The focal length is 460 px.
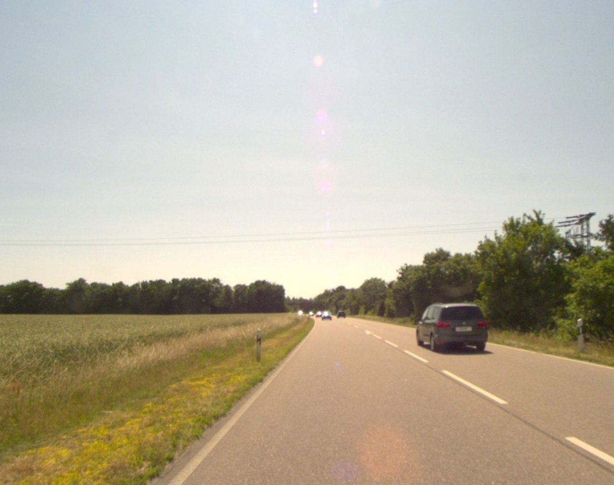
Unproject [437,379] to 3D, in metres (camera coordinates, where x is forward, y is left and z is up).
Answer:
(10.26, -3.07, -3.18)

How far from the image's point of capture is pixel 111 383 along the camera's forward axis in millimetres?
10232

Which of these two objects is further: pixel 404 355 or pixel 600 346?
pixel 600 346

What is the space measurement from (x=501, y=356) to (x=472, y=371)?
2660mm

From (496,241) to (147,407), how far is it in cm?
2531

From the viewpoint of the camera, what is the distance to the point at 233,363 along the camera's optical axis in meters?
16.1

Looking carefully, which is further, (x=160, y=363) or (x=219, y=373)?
(x=160, y=363)

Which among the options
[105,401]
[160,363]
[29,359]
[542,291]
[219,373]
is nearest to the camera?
[105,401]

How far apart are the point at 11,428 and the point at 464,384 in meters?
8.21

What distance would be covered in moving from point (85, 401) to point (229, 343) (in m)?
12.5

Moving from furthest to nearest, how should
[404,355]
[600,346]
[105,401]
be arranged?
[600,346], [404,355], [105,401]

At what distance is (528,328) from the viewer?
963 inches

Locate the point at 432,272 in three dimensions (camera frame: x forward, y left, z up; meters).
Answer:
(44.71, -12.43, -3.06)

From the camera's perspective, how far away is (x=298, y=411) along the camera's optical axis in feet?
24.5

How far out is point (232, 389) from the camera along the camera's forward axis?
9.66 metres

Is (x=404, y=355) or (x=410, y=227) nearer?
(x=404, y=355)

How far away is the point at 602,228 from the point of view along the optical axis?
32.1m

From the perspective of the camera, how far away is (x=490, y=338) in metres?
12.8

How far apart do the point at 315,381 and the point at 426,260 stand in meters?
38.2

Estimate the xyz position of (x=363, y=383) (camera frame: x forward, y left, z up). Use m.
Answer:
(10.03, -1.31, -3.19)

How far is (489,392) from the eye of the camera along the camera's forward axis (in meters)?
8.36

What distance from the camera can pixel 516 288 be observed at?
26032mm

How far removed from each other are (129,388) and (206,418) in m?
4.08
